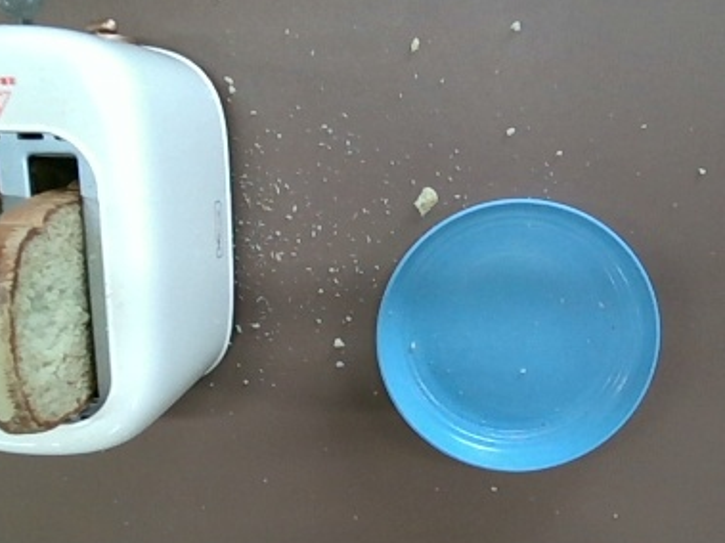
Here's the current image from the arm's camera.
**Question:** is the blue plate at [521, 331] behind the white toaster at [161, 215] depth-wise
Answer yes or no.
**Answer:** Yes

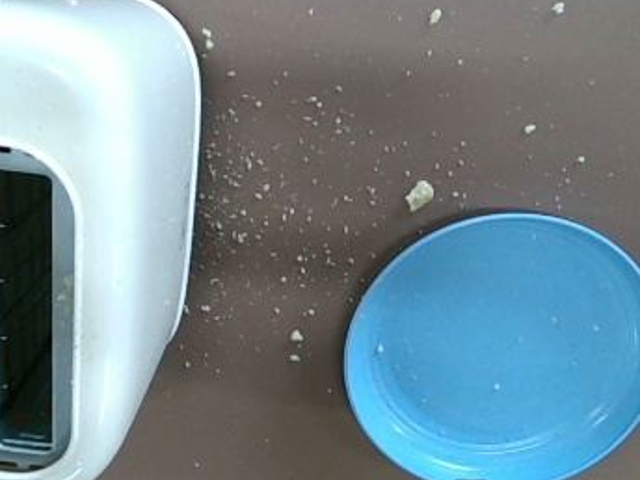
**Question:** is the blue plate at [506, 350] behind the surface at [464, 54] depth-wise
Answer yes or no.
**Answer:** Yes

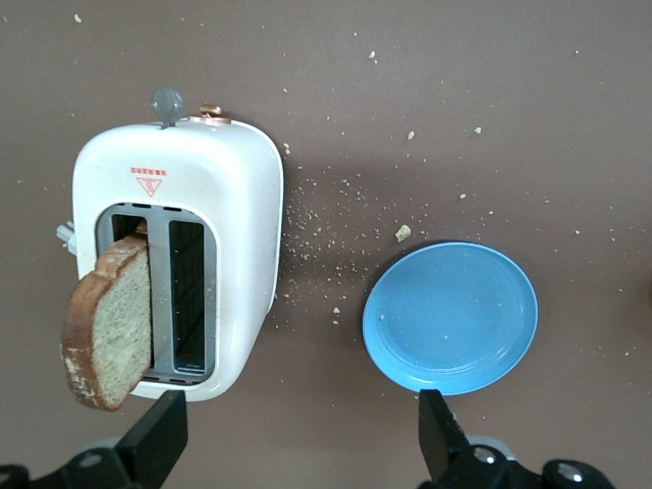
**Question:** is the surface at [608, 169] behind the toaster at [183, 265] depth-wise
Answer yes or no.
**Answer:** Yes

